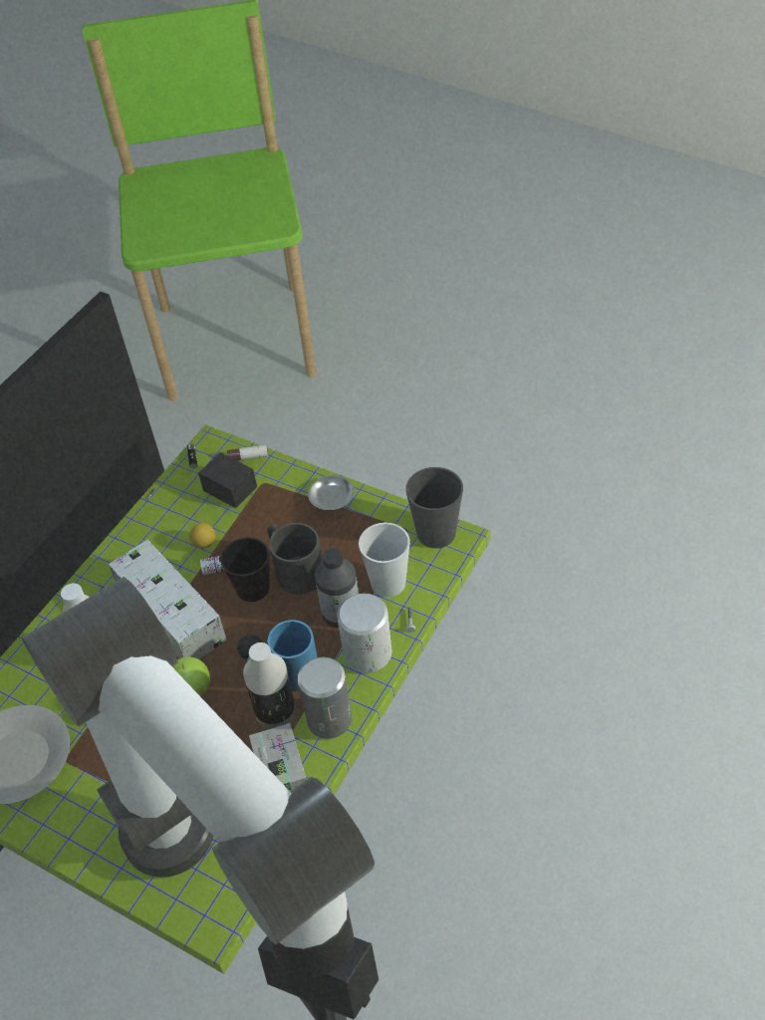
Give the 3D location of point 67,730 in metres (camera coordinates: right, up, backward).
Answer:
(-0.461, -0.323, -1.645)

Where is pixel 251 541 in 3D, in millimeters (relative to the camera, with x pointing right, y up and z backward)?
(-207, -50, -1776)

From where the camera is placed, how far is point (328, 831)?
37.24 inches

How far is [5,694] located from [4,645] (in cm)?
32.2

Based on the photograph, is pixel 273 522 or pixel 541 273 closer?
pixel 273 522

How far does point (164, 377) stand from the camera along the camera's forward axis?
9.752ft

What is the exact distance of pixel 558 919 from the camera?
2068 millimetres

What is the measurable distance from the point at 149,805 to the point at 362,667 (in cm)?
42.2

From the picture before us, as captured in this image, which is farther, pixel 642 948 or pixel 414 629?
pixel 642 948

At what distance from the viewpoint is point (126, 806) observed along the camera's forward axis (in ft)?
4.59

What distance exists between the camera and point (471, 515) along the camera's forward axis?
106.66 inches

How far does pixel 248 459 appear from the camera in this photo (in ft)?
6.57

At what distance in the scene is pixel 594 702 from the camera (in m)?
2.36

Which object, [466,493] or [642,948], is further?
[466,493]

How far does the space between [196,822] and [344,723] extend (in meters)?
0.25

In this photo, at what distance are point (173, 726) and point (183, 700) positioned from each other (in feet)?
0.09

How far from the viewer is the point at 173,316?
128.76 inches

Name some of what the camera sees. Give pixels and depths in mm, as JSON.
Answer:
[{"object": "bottle", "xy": [334, 584], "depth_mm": 1674}, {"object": "can", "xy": [325, 697], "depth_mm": 1539}]
